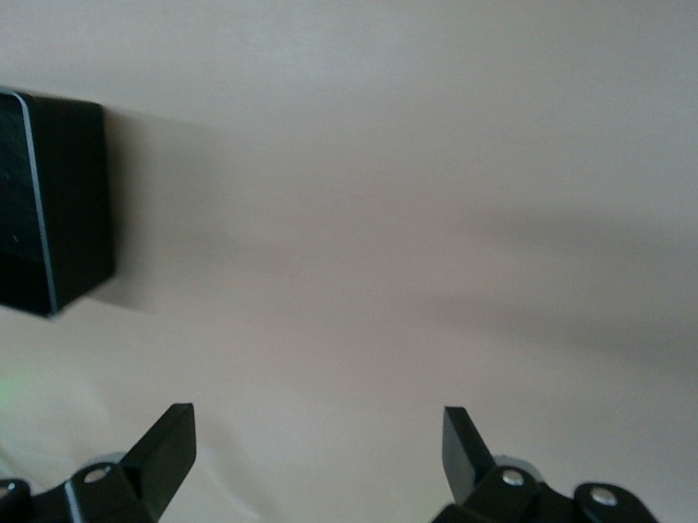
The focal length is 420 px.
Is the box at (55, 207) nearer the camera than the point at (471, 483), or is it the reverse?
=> point at (471, 483)
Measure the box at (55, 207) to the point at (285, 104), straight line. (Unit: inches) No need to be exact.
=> 10
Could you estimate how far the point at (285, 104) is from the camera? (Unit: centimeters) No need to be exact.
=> 43
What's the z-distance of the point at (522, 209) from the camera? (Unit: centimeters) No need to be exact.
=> 41
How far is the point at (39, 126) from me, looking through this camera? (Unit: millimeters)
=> 405
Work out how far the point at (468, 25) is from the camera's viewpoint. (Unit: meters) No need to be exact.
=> 0.37
